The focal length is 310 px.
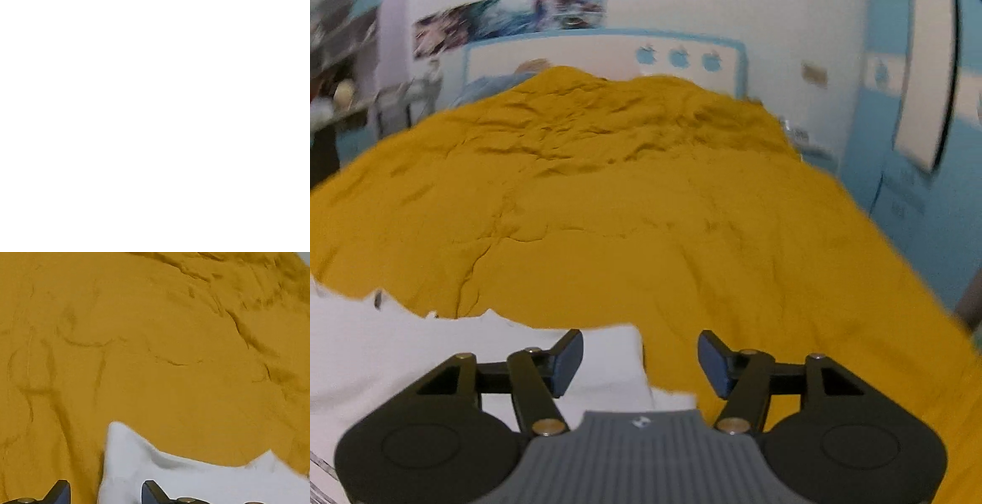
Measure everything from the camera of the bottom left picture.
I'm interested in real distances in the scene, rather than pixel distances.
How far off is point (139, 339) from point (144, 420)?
0.139 metres

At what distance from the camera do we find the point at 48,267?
0.491m

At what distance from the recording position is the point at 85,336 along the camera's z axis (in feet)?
1.141

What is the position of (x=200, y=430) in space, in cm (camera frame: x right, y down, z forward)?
(4.4, 4.9, 29.1)

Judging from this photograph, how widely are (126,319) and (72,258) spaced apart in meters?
0.241

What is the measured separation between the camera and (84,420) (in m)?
0.248

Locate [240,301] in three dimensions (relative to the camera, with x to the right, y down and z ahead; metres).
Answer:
(0.192, -0.170, 0.660)

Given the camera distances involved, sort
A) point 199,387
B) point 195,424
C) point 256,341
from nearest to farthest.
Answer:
point 195,424, point 199,387, point 256,341

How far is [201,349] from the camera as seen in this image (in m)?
0.424

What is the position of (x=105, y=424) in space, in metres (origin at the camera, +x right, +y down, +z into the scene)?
(-0.041, 0.038, 0.254)

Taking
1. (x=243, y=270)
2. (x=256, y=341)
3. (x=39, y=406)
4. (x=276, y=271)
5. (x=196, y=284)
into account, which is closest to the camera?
(x=39, y=406)

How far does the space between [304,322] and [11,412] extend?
2.459 ft

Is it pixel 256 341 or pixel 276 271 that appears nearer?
pixel 256 341

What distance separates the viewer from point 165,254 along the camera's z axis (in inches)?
30.99

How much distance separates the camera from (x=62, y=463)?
0.689 ft

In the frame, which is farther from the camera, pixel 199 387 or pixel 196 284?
pixel 196 284

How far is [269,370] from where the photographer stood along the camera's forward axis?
1.489 ft

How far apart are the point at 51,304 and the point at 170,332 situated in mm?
166

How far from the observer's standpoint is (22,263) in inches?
18.69

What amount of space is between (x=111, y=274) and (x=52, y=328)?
25.0 centimetres

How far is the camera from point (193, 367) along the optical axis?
378mm

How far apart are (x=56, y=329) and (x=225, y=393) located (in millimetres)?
208

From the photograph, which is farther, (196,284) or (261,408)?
(196,284)
